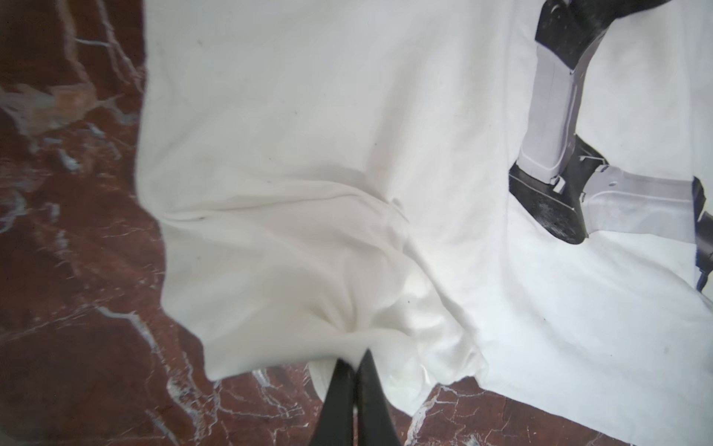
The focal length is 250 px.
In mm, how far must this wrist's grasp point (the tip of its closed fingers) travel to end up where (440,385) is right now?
128

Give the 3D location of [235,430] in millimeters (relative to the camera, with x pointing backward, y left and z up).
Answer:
(-161, 77, -126)

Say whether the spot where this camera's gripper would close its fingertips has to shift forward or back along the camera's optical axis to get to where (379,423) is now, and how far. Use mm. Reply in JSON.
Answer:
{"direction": "back", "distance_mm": 33}

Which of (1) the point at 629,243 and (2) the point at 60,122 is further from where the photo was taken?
(1) the point at 629,243

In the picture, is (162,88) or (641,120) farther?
(641,120)

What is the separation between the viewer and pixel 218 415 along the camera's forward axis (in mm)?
157

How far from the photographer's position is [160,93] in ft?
0.387

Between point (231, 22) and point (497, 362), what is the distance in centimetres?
25.8

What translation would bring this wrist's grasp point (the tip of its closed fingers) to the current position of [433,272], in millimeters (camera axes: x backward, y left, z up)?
(-63, -50, 21)

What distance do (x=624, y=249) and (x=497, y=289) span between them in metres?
0.109

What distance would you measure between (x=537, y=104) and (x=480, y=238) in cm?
8.4

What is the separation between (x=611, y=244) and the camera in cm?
18.4

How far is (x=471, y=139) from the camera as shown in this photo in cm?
14.6

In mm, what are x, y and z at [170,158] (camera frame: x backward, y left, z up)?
(-121, 90, 29)

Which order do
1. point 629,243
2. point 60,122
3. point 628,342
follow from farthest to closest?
point 628,342 > point 629,243 > point 60,122

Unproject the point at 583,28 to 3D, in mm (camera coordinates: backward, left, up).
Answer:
(-150, -137, 108)

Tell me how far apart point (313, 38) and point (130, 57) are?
84 millimetres

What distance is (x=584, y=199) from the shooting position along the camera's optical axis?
0.172 m

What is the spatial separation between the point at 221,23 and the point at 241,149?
5.4 cm

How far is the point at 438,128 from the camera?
142 millimetres

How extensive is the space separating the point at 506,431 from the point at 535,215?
0.567 feet

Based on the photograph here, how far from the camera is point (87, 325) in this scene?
0.435ft

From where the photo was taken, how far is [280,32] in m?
0.121

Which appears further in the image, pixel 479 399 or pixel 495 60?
pixel 479 399

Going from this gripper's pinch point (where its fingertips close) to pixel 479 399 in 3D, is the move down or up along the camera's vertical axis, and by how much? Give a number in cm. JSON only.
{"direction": "down", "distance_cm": 7.9}

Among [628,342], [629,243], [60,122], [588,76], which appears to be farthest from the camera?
[628,342]

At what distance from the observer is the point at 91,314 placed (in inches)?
5.20
